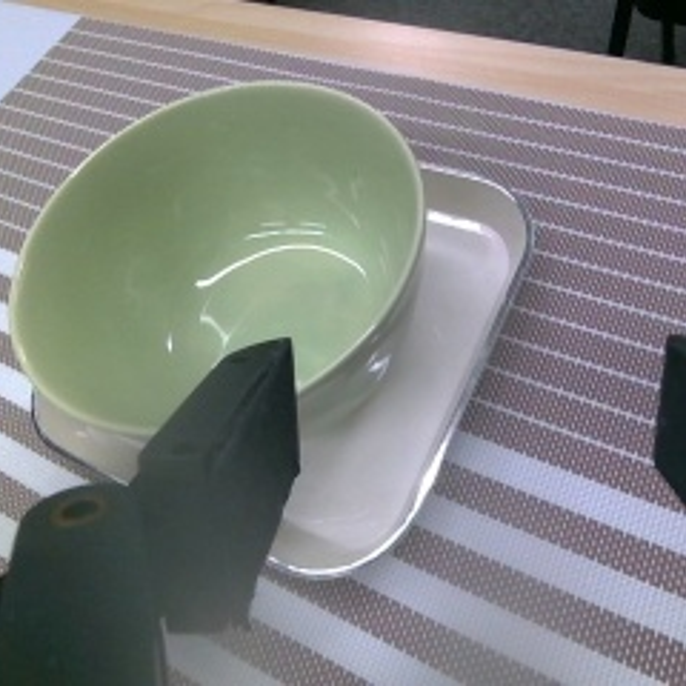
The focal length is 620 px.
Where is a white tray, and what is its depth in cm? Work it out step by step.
Position in the image: (370, 455)
Opposite edges: (310, 576), (494, 185)
Size in the image = sqrt((494 - 310)^2 + (576 - 185)^2) = 432 px
Physical size: about 14.8 cm
Distance from the camera = focal length * physical size / size in the image = 620 * 14.8 / 432 = 21.2 cm
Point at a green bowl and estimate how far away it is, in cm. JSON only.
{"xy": [227, 235], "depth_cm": 22.9}
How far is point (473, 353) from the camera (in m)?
0.216
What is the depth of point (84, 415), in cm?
15.2
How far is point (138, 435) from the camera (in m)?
0.149
